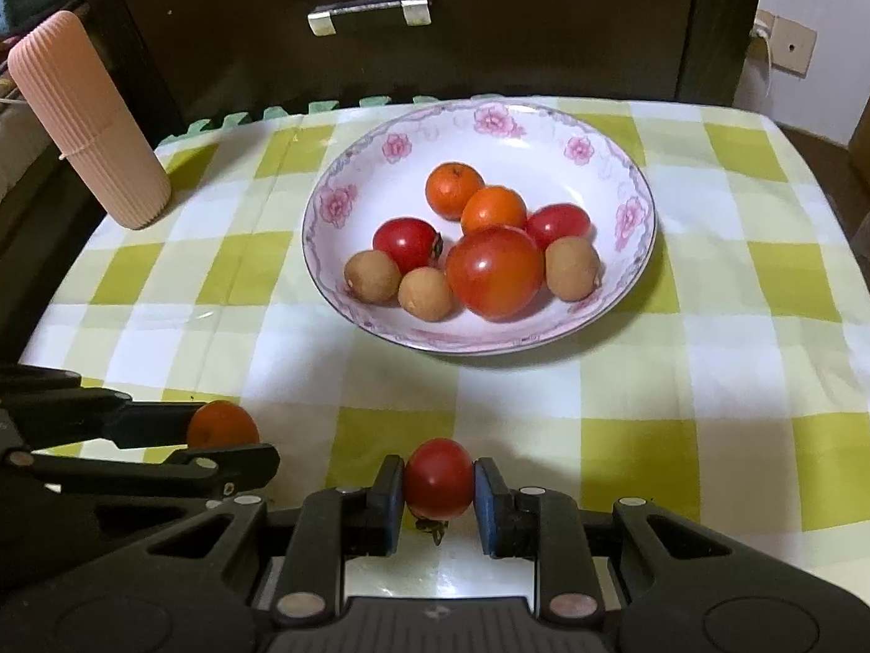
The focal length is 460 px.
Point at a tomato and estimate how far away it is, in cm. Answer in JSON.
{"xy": [495, 269], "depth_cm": 18.9}
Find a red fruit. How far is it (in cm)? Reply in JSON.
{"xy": [554, 222], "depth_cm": 21.2}
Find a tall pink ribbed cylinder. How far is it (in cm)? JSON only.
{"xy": [133, 177], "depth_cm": 26.4}
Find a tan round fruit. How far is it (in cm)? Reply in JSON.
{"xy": [572, 258], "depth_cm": 19.2}
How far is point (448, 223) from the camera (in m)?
0.248
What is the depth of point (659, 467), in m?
0.179
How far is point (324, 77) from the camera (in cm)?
31.7
